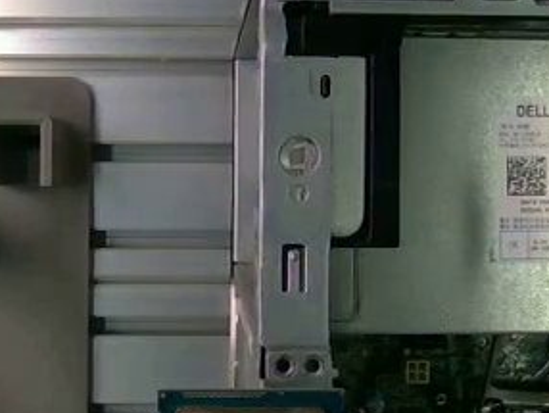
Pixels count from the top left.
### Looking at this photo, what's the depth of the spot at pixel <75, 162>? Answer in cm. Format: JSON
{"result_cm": 33.9}

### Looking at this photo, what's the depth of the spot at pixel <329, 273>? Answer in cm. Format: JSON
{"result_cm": 19.5}

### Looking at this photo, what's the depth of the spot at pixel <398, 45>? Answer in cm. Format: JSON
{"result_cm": 18.5}

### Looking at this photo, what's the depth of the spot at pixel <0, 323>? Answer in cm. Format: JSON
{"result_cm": 33.8}

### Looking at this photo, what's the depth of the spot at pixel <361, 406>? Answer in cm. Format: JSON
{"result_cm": 34.3}

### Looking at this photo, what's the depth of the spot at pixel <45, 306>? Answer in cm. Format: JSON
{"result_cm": 34.0}

